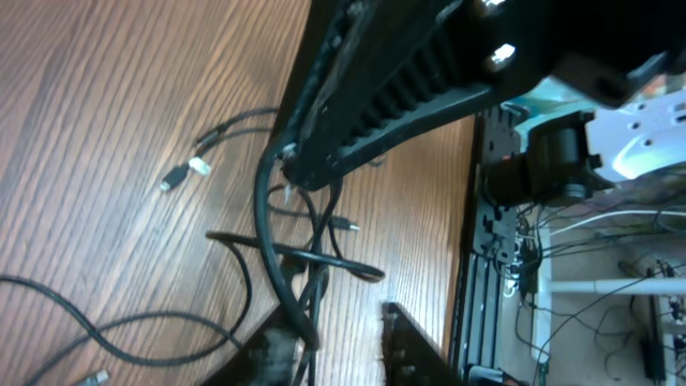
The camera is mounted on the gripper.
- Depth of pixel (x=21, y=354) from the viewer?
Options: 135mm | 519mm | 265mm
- 265mm
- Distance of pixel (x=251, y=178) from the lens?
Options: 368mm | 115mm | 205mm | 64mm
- 368mm
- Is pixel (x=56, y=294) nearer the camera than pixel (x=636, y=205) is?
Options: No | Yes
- Yes
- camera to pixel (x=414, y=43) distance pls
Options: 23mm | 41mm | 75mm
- 75mm
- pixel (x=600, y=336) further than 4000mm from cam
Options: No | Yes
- No
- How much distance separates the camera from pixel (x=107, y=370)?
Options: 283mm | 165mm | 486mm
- 283mm
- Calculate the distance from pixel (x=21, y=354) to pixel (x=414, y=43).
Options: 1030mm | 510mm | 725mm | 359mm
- 359mm
